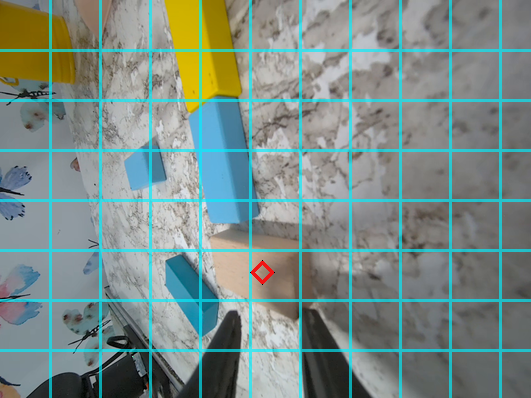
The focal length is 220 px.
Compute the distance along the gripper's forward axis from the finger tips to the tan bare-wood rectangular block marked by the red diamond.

0.6 inches

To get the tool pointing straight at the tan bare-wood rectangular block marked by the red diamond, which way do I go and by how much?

left 0.1 inches / up 0.5 inches

